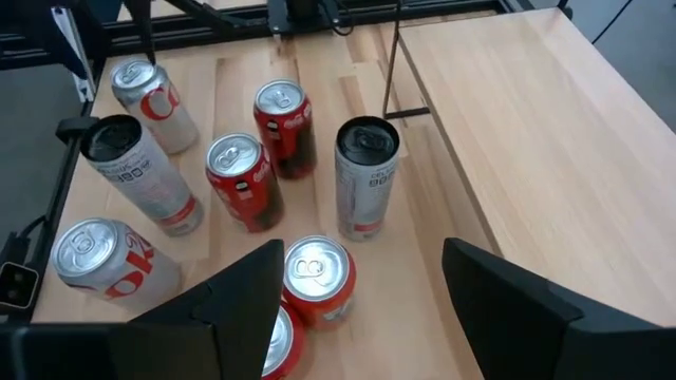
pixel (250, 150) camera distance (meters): 0.337
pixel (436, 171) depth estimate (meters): 0.467
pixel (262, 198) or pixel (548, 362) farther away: pixel (262, 198)
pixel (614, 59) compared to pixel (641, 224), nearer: pixel (641, 224)
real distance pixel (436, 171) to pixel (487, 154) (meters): 0.169
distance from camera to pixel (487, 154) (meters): 0.298
